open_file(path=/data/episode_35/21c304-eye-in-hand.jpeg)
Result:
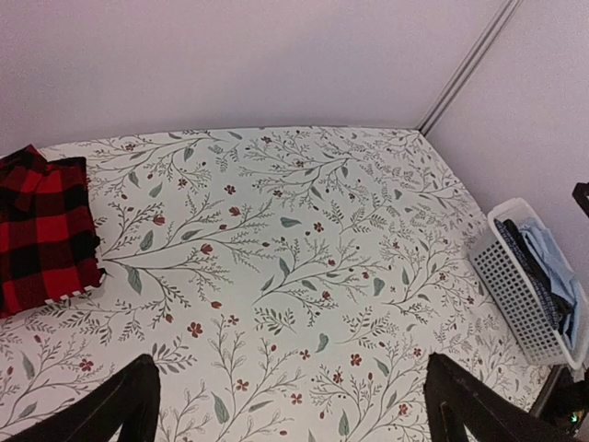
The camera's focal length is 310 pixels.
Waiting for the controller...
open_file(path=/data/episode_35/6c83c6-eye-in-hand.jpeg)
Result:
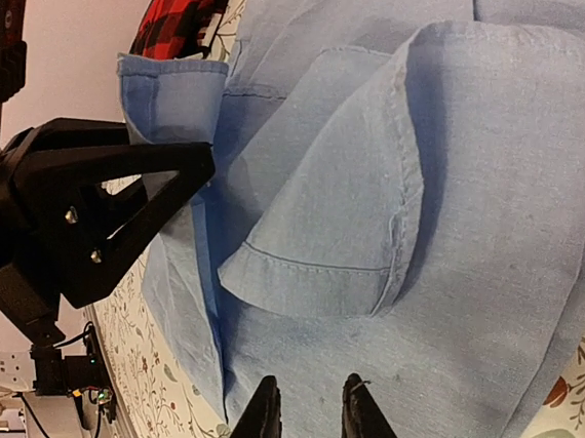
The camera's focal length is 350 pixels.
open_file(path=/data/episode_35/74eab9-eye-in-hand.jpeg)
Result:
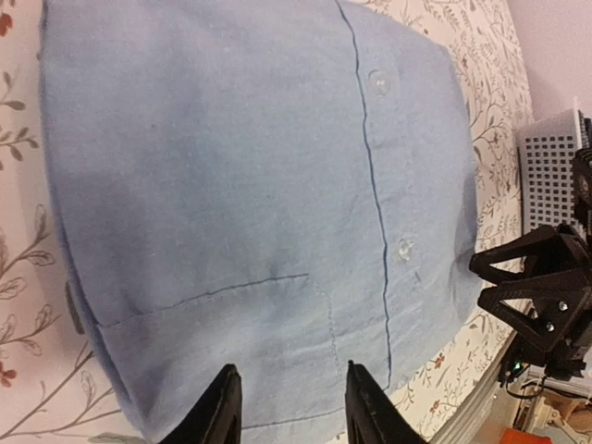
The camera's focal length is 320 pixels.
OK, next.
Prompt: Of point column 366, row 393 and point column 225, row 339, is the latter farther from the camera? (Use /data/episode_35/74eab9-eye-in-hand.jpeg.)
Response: yes

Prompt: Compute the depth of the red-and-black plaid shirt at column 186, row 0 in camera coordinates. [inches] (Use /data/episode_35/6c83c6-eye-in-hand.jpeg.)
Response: 11.8 inches

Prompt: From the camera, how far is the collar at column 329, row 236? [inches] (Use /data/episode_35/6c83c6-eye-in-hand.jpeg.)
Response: 4.3 inches

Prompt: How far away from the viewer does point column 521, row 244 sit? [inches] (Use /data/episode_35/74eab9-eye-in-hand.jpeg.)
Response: 8.0 inches

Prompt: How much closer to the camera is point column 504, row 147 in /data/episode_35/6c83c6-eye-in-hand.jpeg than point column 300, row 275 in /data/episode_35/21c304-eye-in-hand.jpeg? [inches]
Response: 12.8 inches

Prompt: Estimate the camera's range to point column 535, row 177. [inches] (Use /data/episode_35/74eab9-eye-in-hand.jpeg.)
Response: 14.1 inches

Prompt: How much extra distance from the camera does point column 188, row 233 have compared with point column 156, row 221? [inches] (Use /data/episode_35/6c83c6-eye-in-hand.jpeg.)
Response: 0.9 inches

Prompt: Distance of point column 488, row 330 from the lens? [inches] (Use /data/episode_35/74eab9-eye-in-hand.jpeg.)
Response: 13.4 inches

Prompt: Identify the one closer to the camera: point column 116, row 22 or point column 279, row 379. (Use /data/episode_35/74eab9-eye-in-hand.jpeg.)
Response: point column 116, row 22

